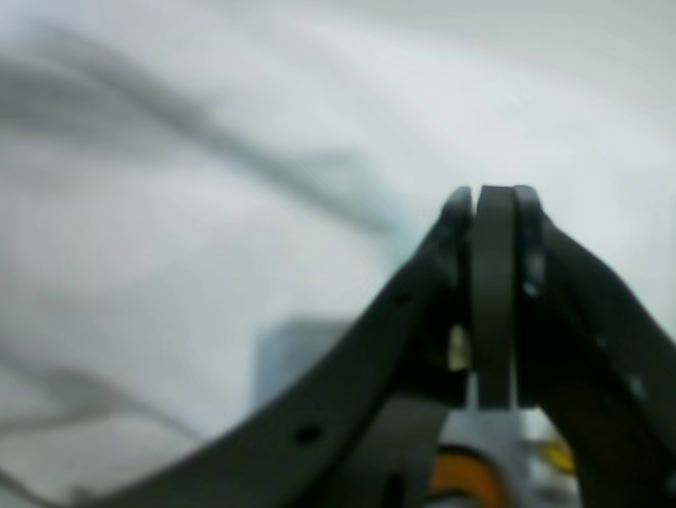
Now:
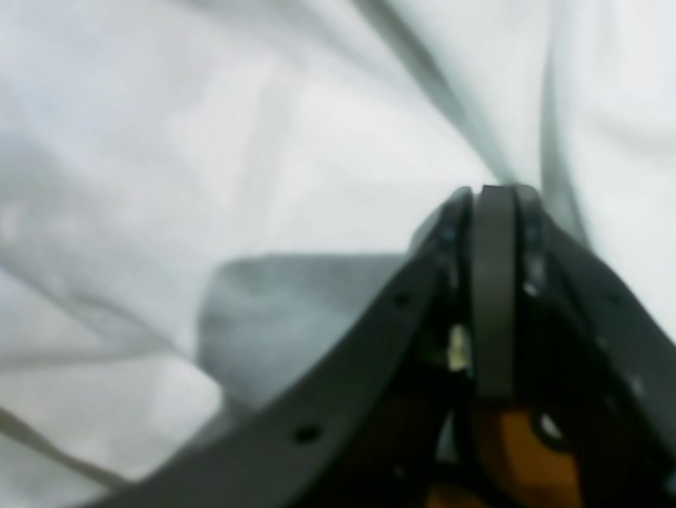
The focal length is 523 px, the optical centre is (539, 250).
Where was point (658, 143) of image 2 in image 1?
hidden
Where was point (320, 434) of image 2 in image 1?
on the gripper
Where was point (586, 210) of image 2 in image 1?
hidden
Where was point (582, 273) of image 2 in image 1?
on the gripper
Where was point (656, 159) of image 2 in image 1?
hidden
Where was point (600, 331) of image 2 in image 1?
on the gripper
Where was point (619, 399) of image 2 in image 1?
on the gripper
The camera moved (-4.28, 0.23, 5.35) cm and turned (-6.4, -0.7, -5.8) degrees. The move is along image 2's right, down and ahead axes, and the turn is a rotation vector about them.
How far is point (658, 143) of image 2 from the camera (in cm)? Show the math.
Same point in image 1: hidden, so can't triangulate
Depth by eye ≈ 15.1 cm
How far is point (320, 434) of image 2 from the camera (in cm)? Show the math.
Same point in image 1: it moves with the camera, so can't triangulate
Depth by eye ≈ 6.1 cm
